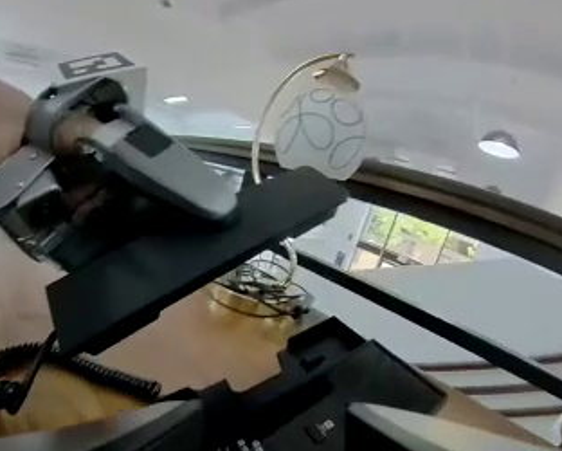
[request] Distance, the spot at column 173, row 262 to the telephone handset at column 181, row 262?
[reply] 0.4 cm
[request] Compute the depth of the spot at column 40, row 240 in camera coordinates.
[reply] 14.6 cm
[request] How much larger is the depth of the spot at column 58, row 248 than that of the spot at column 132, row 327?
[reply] 3.6 cm
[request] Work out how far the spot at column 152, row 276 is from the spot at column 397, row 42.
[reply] 506.6 cm
